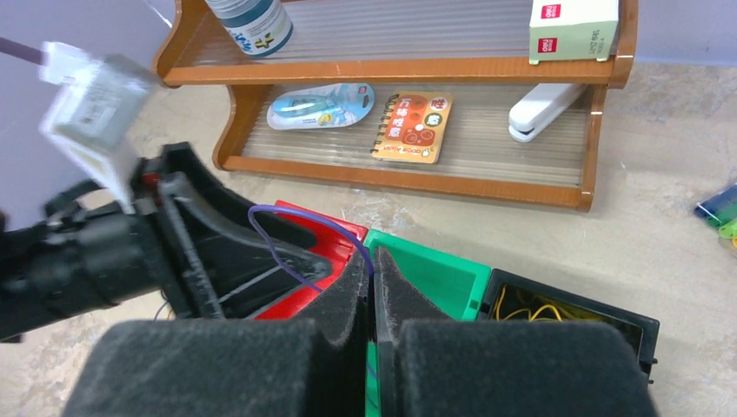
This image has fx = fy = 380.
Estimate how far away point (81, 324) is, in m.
0.55
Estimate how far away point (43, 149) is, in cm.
65.7
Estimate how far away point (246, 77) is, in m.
0.40
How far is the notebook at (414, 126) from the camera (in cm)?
49.9
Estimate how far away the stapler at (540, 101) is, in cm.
42.0
